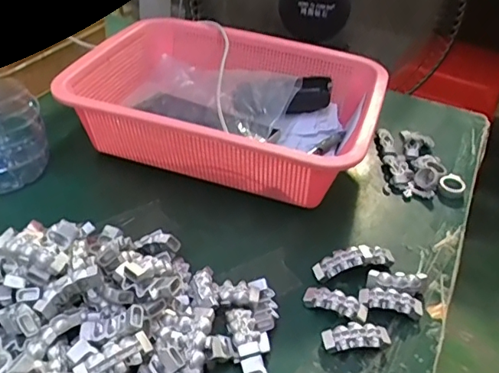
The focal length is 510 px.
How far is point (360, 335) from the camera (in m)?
0.361
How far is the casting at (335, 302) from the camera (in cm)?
39.0
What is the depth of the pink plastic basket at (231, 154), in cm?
54.1
